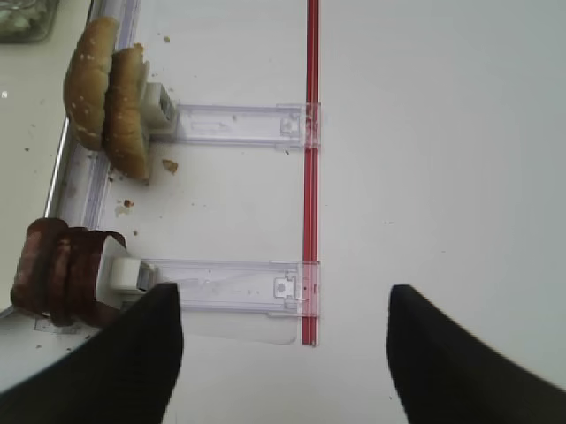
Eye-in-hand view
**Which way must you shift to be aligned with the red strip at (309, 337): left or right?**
right

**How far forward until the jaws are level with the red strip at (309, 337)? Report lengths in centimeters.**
14.0 cm

